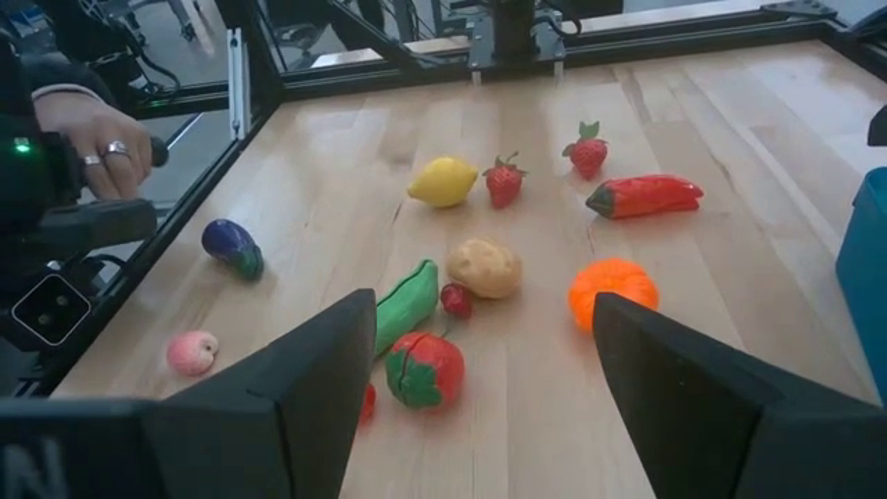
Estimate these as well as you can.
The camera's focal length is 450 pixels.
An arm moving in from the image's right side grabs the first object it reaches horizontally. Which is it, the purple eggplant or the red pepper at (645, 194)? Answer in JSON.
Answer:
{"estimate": "the red pepper"}
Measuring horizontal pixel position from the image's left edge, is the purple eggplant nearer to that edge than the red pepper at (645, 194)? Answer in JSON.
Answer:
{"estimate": "yes"}
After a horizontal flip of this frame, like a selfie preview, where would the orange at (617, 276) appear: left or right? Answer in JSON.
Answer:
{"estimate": "left"}
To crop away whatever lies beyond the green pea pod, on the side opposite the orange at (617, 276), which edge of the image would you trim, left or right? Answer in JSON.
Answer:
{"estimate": "left"}
